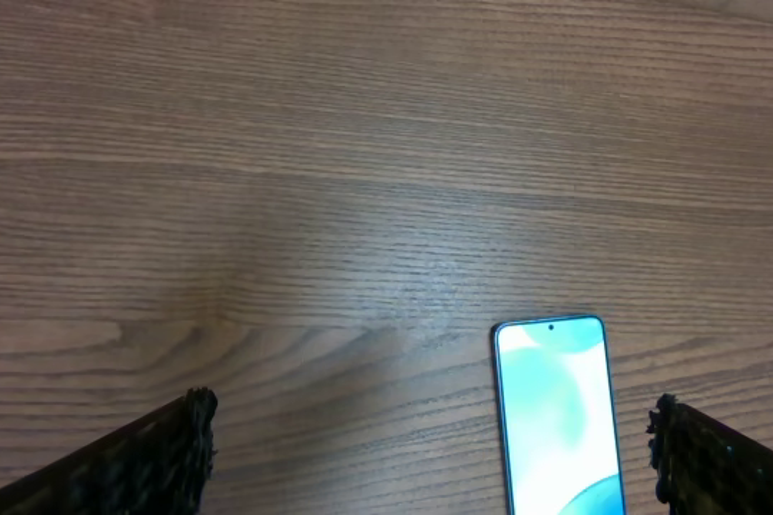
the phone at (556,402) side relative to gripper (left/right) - right
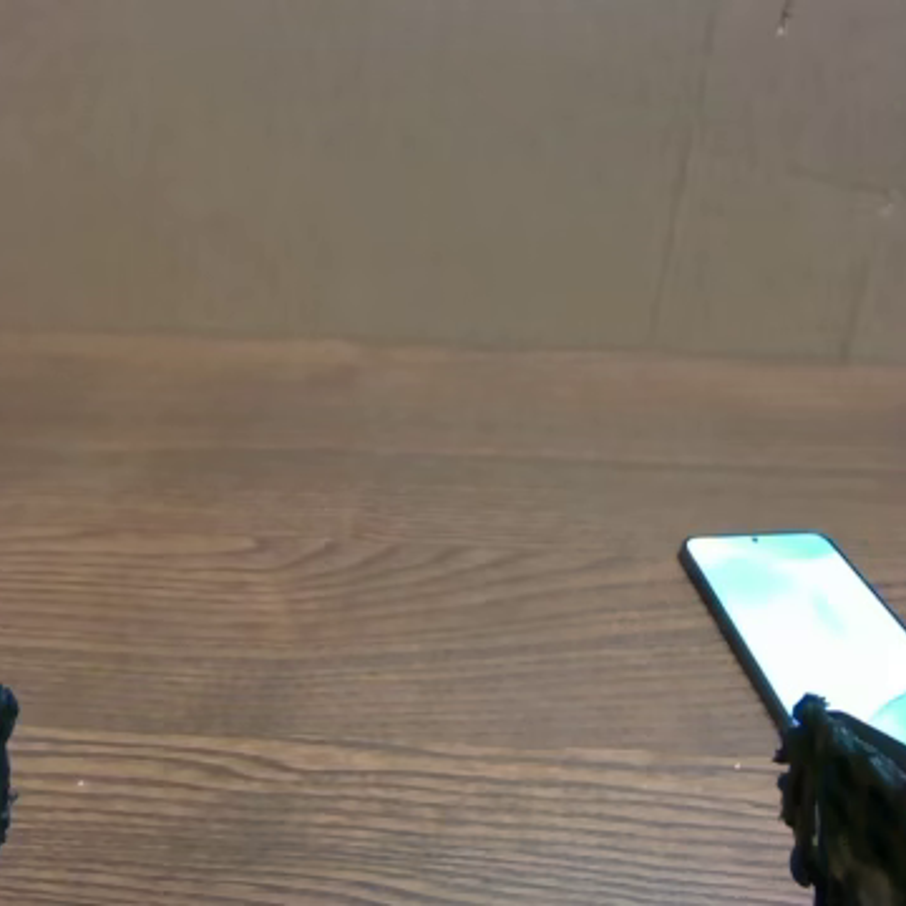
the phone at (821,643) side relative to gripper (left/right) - right
